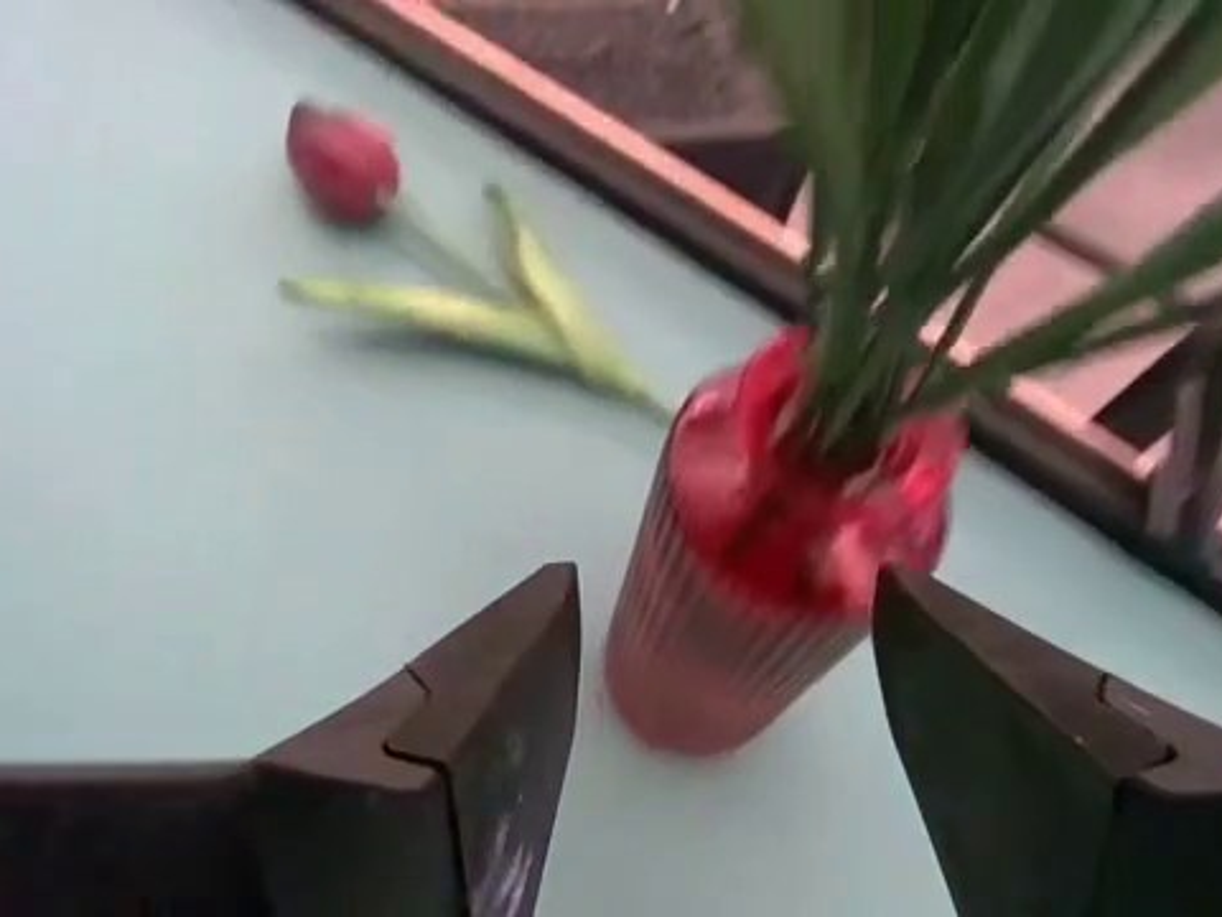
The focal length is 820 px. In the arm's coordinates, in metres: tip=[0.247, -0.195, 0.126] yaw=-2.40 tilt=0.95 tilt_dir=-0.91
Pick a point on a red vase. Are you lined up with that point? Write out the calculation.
Red vase: pixel (770, 551)
Where the gripper would land if it went straight down: (637, 798)
Error right in the picture ≈ 0.009 m
Error up in the picture ≈ 0.014 m
Picture right, in the arm's axes = (cos(yaw), sin(yaw)) = (cos(-2.40), sin(-2.40)) = (-0.737, -0.675)
Picture up, in the arm's axes = (-sin(yaw), cos(yaw)) = (0.675, -0.737)
Move = error right × picture right + error up × picture up = 0.009 × (-0.737, -0.675) + 0.014 × (0.675, -0.737) = (0.003, -0.016) m
Target = tip + move = (0.247, -0.195) + (0.003, -0.016) = (0.250, -0.211) m
Distance to move = √(0.003² + (-0.016)²) = 0.016 m
Lined up (within 0.02 m)? 0.016 < 0.02, so yes
